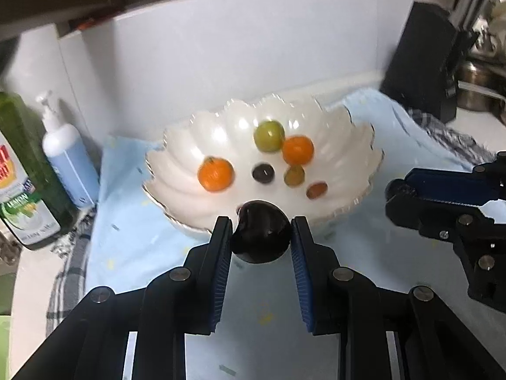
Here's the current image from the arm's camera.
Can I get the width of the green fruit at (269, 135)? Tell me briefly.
Just about 4.5 centimetres.
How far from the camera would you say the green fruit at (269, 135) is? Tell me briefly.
39.0 centimetres from the camera.
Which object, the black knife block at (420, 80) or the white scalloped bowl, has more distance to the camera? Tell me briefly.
I think the black knife block.
